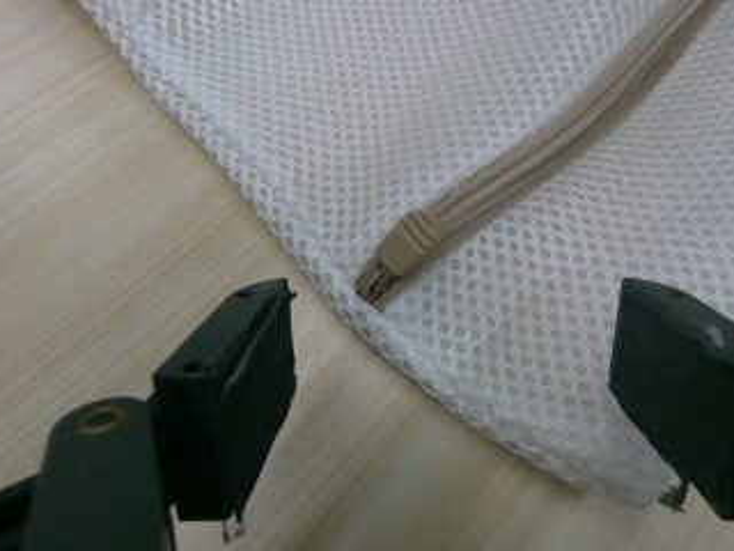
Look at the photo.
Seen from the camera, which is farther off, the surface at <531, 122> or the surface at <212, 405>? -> the surface at <531, 122>
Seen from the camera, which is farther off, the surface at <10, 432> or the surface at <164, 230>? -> the surface at <164, 230>
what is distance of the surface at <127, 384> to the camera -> 12.5 cm
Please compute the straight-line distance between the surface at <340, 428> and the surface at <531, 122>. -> 10.8 cm
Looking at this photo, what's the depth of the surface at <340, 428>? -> 11.9 cm
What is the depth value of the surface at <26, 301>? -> 13.5 cm
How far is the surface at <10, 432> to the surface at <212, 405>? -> 8.2 cm
